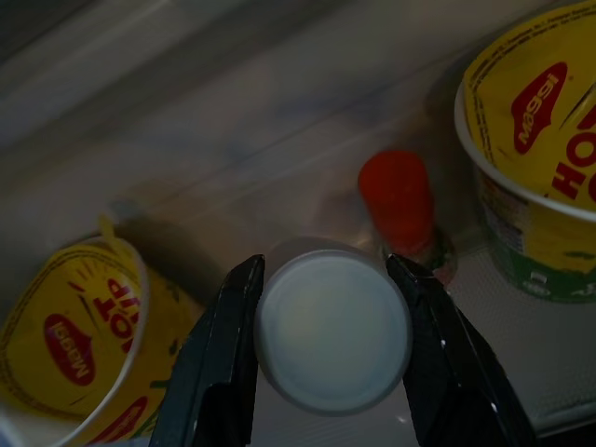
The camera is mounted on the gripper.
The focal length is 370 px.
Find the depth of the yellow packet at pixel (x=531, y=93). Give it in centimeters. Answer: 14.2 cm
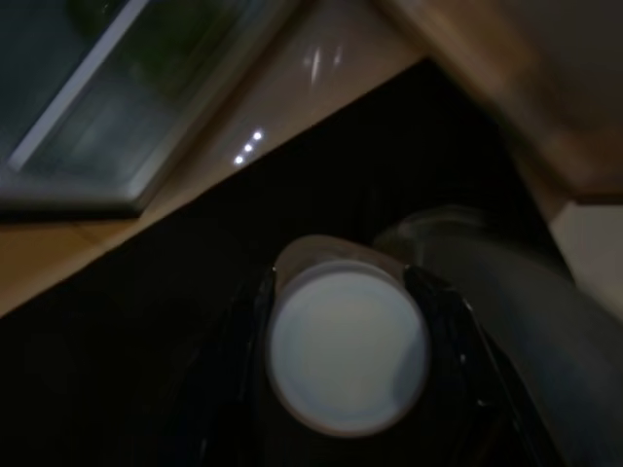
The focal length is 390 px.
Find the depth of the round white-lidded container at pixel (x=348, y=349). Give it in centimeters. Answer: 8.3 cm
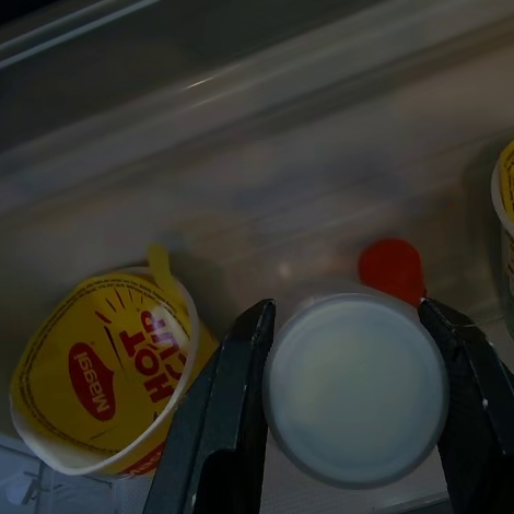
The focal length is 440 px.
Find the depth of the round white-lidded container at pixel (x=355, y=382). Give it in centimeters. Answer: 8.2 cm
